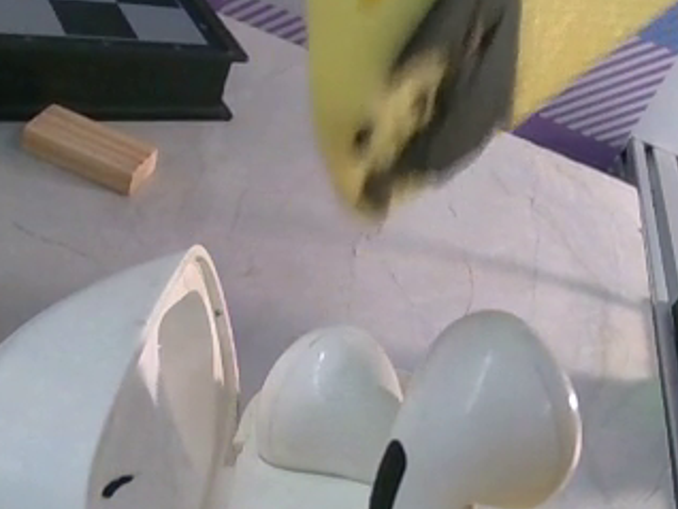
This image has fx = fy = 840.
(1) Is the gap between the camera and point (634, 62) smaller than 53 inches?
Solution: Yep
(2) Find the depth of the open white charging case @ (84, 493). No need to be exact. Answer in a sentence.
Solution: I'd estimate 2 inches.
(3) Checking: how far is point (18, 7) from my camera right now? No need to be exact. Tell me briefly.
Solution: 18 inches from the camera.
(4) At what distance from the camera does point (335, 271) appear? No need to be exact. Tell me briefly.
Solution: Looks like 17 inches.
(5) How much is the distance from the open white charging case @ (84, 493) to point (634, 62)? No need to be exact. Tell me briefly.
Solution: About 27 inches, straight-line.
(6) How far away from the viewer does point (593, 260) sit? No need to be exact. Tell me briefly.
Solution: Somewhere near 21 inches.
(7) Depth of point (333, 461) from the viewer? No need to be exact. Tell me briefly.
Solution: 3 inches.
